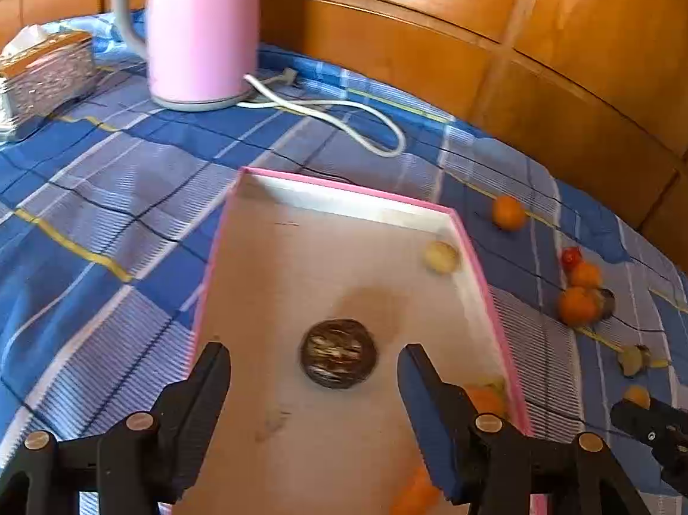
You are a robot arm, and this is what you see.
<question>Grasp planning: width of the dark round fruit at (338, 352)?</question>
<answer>About 4 centimeters, judging by the image.</answer>
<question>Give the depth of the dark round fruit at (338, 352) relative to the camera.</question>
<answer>Around 19 centimeters.</answer>
